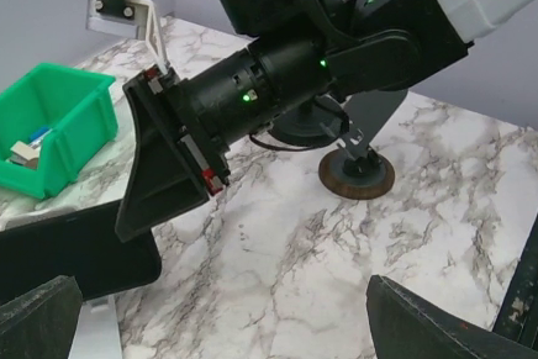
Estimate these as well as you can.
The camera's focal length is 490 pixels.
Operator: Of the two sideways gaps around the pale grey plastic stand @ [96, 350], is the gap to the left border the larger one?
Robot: no
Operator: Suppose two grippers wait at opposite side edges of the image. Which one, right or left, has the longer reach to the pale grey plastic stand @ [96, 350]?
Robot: right
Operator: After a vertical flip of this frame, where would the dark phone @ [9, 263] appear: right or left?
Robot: left
